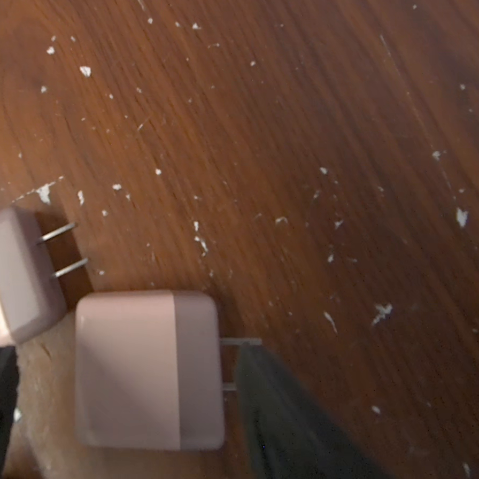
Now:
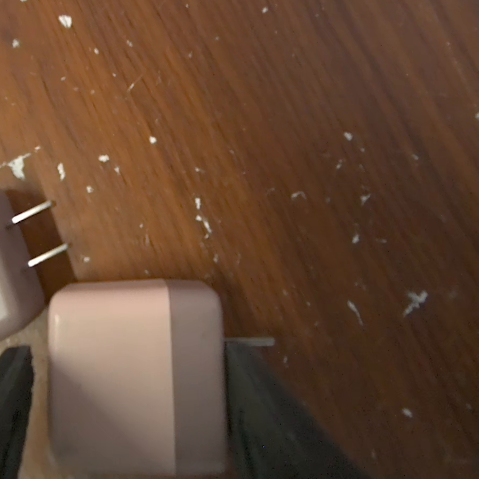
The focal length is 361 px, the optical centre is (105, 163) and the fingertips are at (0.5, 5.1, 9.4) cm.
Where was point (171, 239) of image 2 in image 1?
[174, 256]
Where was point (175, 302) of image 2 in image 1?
[179, 308]
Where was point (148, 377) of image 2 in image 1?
[157, 368]
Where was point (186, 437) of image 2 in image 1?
[189, 418]
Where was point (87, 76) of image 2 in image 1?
[103, 117]
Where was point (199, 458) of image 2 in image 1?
[200, 436]
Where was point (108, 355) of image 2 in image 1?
[125, 350]
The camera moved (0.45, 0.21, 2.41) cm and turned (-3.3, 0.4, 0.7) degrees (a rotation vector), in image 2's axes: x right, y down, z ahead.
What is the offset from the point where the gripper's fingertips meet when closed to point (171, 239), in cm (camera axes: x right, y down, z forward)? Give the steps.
Same point in image 1: (174, 256)
Lens distortion: small
Corrected for the turn = (174, 256) rotated by (3.3, -0.4, -0.7) degrees = (172, 233)
Shift in y = 233 - 239 = -6 px, too small to triangulate
Depth by eye ~ 12.3 cm
Right of the camera ~ 2.3 cm
Down from the camera ~ 2.4 cm
Offset = (right, down, depth) - fingertips = (2.3, 2.4, 12.3) - (0.5, 5.1, 9.4) = (1.8, -2.7, 2.9) cm
Between the fingers? no
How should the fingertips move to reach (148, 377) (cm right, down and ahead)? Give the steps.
Same point in image 1: (157, 368)
Lens distortion: small, but non-square pixels can throw off triangulation
Depth by eye ~ 9.0 cm
Right of the camera ~ 1.0 cm
Down from the camera ~ 5.0 cm
Offset = (right, down, depth) - fingertips = (1.0, 5.0, 9.0) - (0.5, 5.1, 9.4) = (0.5, -0.1, -0.4) cm
Between the fingers? yes
